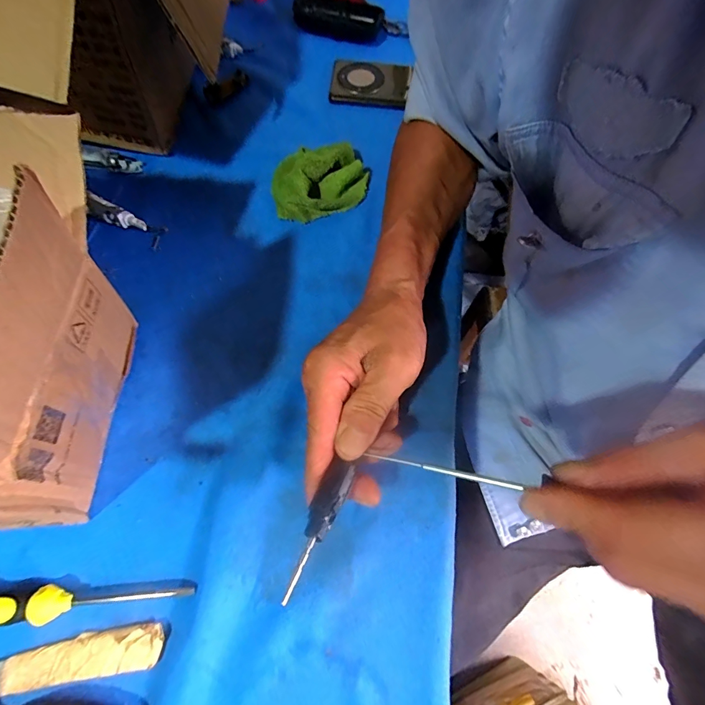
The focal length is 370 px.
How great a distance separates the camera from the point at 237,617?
9.27 inches

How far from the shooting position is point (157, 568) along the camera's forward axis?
0.811ft

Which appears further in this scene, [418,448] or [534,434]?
[534,434]

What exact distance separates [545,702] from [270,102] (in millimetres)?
914

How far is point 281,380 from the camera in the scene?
0.968 feet

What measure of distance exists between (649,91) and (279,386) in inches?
10.61

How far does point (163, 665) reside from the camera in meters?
0.222

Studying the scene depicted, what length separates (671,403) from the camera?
26.1 centimetres

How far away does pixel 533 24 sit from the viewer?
18.9cm

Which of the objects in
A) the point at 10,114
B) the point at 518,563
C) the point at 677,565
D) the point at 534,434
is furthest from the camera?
the point at 518,563

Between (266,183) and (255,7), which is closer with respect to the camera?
(266,183)

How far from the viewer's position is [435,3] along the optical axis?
0.230m

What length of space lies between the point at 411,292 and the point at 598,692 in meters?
0.974

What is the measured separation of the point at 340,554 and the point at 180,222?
328mm

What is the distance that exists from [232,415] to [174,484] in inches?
2.42

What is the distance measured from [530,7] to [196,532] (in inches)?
14.07

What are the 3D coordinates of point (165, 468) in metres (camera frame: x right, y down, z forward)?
(-0.135, 0.084, 0.272)

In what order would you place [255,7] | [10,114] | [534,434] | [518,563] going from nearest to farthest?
[10,114] → [534,434] → [518,563] → [255,7]

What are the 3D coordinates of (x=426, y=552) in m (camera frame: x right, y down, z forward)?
(0.050, 0.137, 0.256)

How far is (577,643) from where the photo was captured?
77.2 cm

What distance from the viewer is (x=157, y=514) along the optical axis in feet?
0.852

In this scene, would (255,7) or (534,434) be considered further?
(255,7)

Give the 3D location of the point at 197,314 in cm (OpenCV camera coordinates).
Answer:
(-13.5, -3.3, 32.4)
